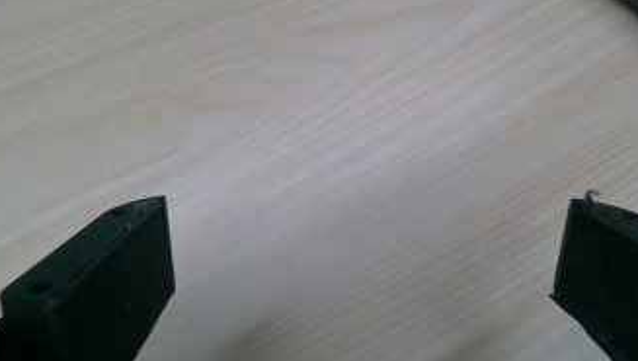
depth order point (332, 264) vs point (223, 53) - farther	point (223, 53)
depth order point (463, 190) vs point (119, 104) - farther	point (119, 104)
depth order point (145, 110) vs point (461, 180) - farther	point (145, 110)
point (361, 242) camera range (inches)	5
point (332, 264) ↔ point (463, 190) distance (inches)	2
